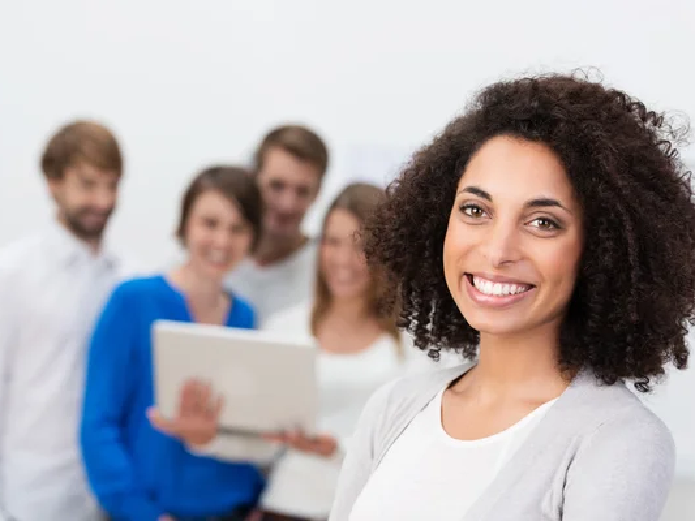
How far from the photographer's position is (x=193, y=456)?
2.53 metres

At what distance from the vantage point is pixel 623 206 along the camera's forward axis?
1.27 meters

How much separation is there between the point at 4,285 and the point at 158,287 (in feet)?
1.27

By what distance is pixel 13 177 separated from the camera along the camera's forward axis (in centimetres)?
377

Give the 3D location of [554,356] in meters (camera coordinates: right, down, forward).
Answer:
(0.25, 0.12, 1.35)

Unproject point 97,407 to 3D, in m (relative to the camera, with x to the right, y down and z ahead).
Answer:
(-0.57, 0.33, 2.51)

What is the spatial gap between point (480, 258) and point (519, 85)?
22 cm

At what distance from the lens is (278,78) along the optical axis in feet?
12.0

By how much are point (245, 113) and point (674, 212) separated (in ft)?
8.38

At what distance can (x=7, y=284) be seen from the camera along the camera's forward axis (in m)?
2.65

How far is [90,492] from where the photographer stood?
2739mm

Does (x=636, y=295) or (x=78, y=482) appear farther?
(x=78, y=482)

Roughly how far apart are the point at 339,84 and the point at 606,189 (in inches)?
92.4

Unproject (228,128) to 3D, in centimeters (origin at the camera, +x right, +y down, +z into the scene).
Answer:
(-40, -44, 372)

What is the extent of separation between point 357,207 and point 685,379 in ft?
3.29

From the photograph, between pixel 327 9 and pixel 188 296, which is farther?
pixel 327 9

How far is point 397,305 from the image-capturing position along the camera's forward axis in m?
1.58

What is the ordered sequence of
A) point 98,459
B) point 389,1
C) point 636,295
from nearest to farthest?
point 636,295, point 98,459, point 389,1

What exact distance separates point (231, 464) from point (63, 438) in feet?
1.46

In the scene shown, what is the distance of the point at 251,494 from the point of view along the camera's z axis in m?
2.60

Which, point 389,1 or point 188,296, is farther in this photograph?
point 389,1

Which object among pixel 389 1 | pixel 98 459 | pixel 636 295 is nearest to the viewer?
pixel 636 295

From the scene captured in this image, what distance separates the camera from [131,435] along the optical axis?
8.47 ft
